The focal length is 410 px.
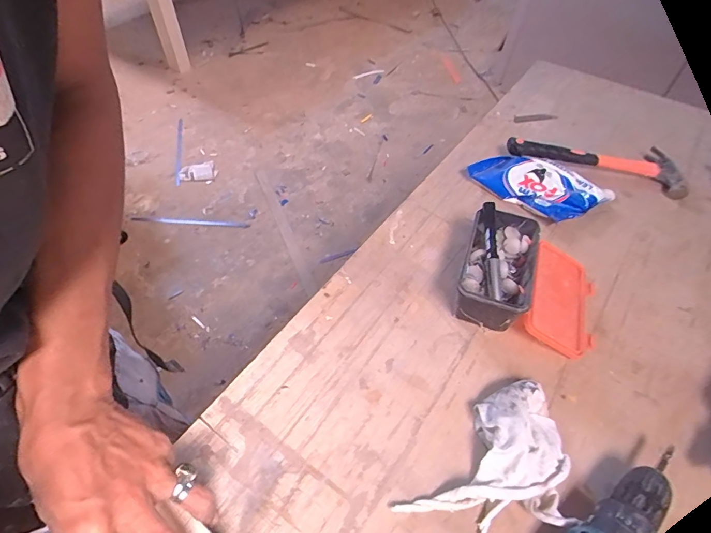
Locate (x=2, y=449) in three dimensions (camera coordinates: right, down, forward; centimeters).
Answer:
(-25.1, 13.0, 29.4)

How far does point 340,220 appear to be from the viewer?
165.9 centimetres

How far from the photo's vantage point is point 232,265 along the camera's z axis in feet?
4.99

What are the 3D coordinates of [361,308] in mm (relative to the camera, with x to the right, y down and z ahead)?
(8, 52, 505)

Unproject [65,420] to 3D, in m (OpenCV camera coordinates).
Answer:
(-0.208, 0.110, 0.296)

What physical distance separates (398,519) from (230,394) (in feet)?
0.67

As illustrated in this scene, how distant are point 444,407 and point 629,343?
0.23 meters

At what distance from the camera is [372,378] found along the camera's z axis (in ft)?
1.47

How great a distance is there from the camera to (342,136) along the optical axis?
1.97m

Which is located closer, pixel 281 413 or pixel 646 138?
pixel 281 413

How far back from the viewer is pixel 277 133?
6.872ft

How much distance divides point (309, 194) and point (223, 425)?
4.680 feet

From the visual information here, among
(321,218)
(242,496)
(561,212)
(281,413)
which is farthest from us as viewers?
(321,218)

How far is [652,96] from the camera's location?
32.29 inches

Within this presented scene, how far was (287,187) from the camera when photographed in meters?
1.76

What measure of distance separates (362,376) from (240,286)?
43.22 inches

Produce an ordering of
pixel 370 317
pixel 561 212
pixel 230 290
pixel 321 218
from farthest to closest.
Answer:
pixel 321 218, pixel 230 290, pixel 561 212, pixel 370 317

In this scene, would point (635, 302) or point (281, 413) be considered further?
point (635, 302)

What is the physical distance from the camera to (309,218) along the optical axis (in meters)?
1.65

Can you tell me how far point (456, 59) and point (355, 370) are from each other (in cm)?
253.6

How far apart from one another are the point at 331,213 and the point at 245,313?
528 millimetres

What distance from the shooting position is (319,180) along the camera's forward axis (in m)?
1.79

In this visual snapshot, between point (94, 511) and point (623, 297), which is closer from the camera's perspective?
point (94, 511)
